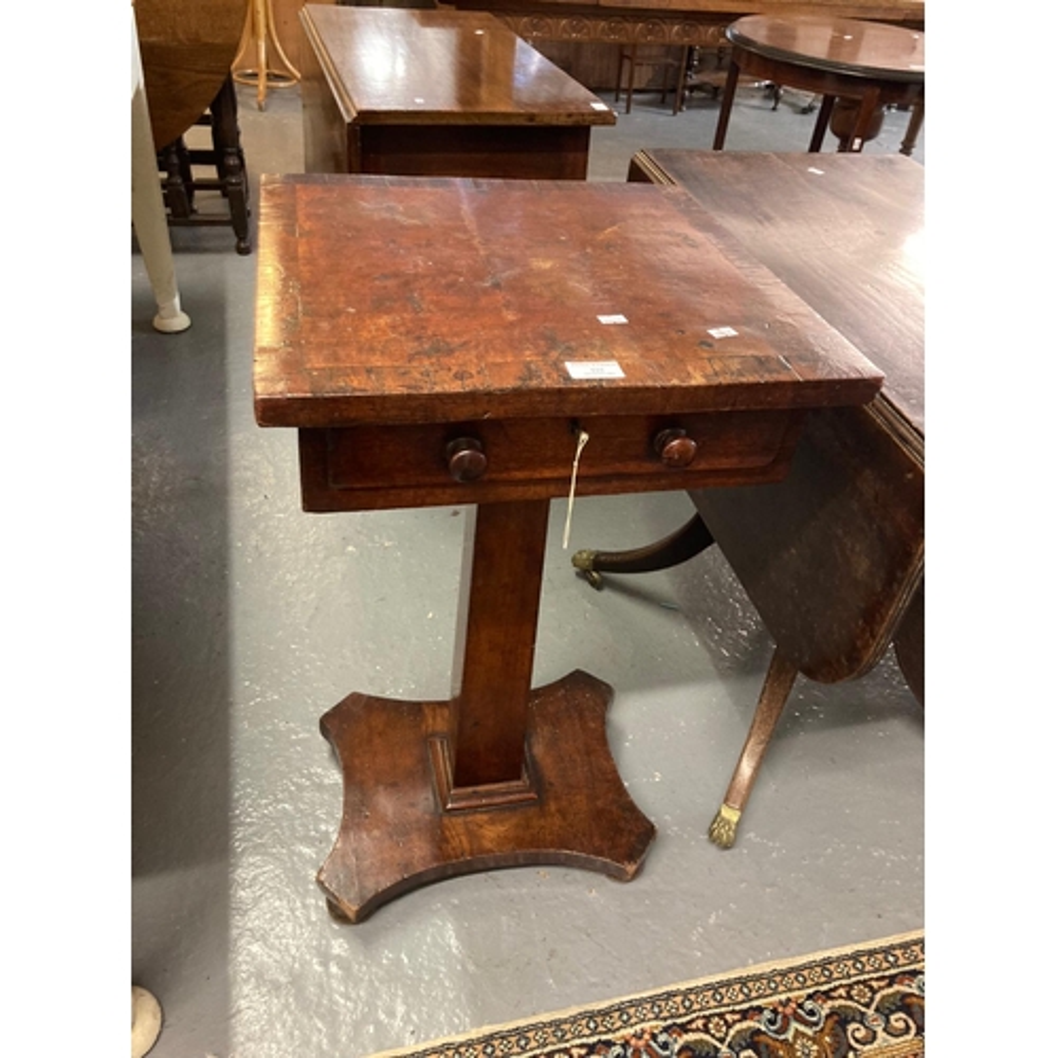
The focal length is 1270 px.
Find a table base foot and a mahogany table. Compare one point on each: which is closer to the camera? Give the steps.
Table base foot: pixel (466, 832), depth ≈ 141.0 cm
Mahogany table: pixel (502, 436), depth ≈ 101.4 cm
Comparison: 101.4 < 141.0
Answer: mahogany table
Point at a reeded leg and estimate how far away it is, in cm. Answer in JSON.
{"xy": [754, 750], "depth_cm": 149.0}
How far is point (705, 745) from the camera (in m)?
1.599
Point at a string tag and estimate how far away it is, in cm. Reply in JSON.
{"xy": [574, 485], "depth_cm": 106.7}
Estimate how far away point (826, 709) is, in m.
1.688
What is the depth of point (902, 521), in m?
1.159
